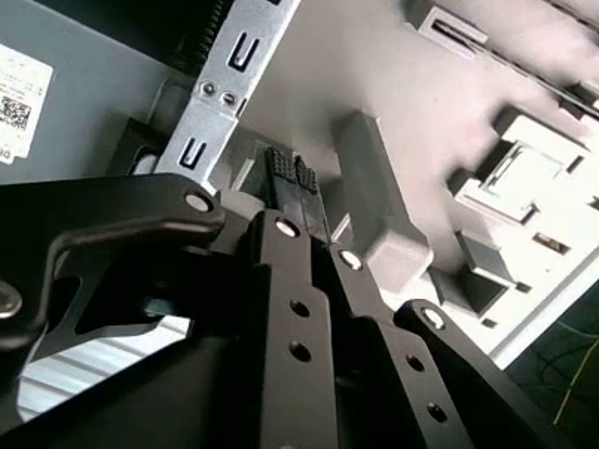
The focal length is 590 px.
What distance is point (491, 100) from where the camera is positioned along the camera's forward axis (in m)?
0.365

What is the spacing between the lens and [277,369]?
0.079 metres

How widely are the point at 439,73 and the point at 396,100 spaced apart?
0.093ft

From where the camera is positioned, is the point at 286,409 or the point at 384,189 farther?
the point at 384,189

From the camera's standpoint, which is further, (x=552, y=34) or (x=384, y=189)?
(x=552, y=34)

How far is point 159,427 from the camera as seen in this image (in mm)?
69

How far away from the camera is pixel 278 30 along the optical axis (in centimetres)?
17.2

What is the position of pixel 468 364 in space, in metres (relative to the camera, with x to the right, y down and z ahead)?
(0.032, 0.027, 0.115)

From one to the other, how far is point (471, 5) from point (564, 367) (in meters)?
1.527

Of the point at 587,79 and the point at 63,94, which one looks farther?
the point at 587,79

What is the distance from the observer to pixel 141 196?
0.362 ft

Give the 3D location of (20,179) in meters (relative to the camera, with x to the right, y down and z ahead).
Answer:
(-0.104, -0.017, 0.210)

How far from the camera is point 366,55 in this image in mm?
346

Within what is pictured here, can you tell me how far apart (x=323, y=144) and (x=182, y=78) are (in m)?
0.189

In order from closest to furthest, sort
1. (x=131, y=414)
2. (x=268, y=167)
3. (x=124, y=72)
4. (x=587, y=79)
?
(x=131, y=414)
(x=268, y=167)
(x=124, y=72)
(x=587, y=79)

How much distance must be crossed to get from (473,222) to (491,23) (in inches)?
5.21

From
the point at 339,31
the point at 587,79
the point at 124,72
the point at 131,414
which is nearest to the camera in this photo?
the point at 131,414

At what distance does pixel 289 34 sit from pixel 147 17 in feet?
0.436

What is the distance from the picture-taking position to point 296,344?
0.087 metres

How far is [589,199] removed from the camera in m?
0.416

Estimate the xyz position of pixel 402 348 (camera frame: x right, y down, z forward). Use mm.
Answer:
(17, 21, 102)

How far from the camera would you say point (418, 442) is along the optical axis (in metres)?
0.081

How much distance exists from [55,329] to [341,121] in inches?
11.52
